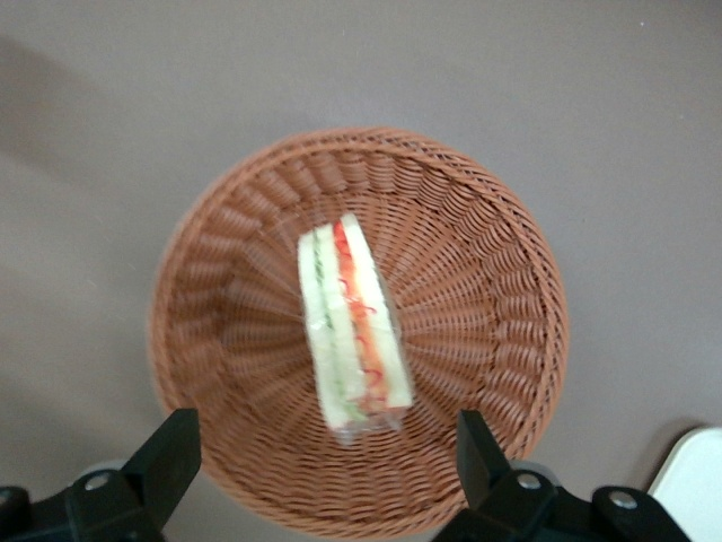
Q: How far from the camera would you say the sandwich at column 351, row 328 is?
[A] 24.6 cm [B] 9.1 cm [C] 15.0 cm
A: [A]
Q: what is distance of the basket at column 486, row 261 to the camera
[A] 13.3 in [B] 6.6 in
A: [A]
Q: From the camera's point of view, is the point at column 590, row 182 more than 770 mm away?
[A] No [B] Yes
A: [A]
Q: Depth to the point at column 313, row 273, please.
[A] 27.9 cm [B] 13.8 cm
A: [A]
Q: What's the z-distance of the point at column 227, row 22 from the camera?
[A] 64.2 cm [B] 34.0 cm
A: [B]
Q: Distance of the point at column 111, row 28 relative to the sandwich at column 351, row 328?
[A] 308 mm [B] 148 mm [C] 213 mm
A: [A]
